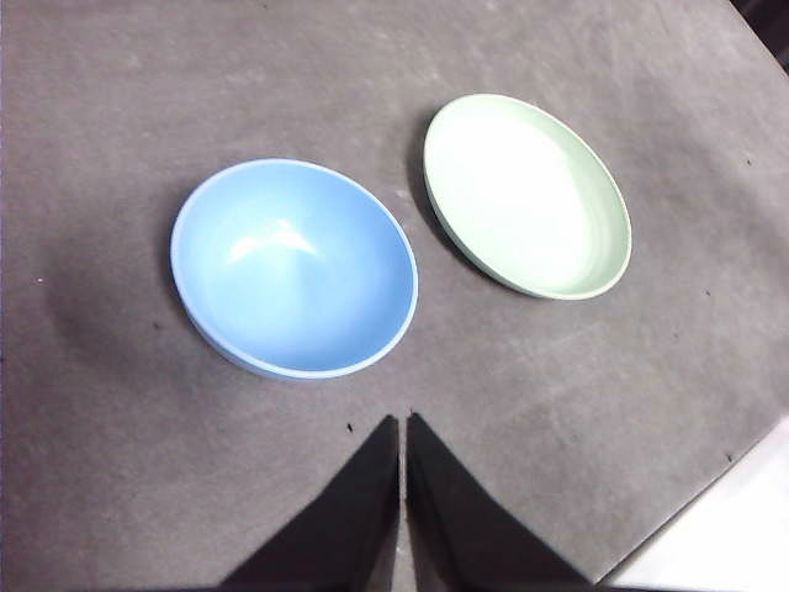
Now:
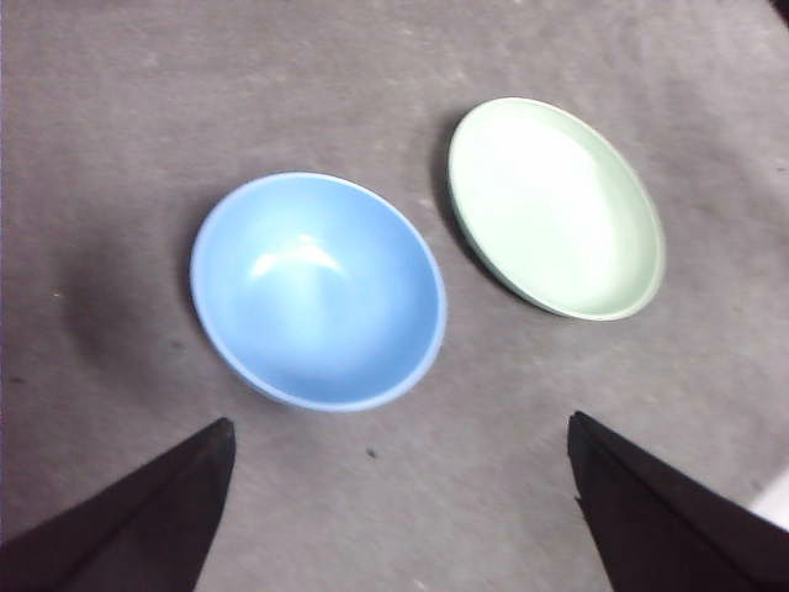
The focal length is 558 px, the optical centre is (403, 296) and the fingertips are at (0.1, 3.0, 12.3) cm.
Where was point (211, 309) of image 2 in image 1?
[191, 286]
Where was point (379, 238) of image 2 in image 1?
[355, 222]
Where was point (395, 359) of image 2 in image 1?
[370, 333]
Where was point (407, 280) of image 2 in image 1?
[382, 262]
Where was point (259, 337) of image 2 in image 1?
[240, 315]
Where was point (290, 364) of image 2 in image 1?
[270, 339]
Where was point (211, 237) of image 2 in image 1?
[190, 218]
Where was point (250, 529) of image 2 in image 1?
[230, 499]
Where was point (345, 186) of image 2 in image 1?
[322, 172]
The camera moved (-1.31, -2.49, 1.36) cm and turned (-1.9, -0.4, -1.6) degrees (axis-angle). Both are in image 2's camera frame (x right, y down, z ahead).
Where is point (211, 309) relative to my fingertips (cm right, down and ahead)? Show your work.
In image 1: (191, 286)
Lens distortion: small
Corrected for the turn = (191, 286) rotated by (1.9, 0.4, 1.6) degrees = (196, 262)
Shift in y = 262 - 309 = -47 px
Pixels from centre = 262 - 296 = -34 px
Depth = (focal length * move down - pixels from centre * move ahead) / shift = (558 * (-2.49) - (-34) * 1.36) / (-47) = (-1389.42 - (-46.24)) / (-47) = -1343.18 / (-47) = 28.6 cm
Right of the camera = (x - centre x) * depth / focal length = (211 - 403) * 28.6 / 558 = -9.8 cm
Down from the camera = (y - centre y) * depth / focal length = (309 - 296) * 28.6 / 558 = 0.7 cm
From the fingertips = (right, down, depth) - fingertips = (-9.8, 0.7, 28.6) - (0.1, 3.0, 12.3) = (-9.9, -2.3, 16.3) cm
If I closed now, would that point be between the fingertips? no
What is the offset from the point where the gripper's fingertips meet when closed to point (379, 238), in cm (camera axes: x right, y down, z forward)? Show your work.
In image 1: (355, 222)
Lens distortion: small
Corrected for the turn = (355, 222) rotated by (1.9, 0.4, 1.6) degrees = (361, 202)
Shift in y = 202 - 238 = -36 px
Pixels from centre = 202 - 296 = -94 px
Depth = (focal length * move down - pixels from centre * move ahead) / shift = (558 * (-2.49) - (-94) * 1.36) / (-36) = (-1389.42 - (-127.84)) / (-36) = -1261.58 / (-36) = 35.0 cm
Right of the camera = (x - centre x) * depth / focal length = (379 - 403) * 35.0 / 558 = -1.5 cm
Down from the camera = (y - centre y) * depth / focal length = (238 - 296) * 35.0 / 558 = -3.6 cm
From the fingertips = (right, down, depth) - fingertips = (-1.5, -3.6, 35.0) - (0.1, 3.0, 12.3) = (-1.6, -6.6, 22.7) cm
If I closed now, would that point be between the fingertips? no
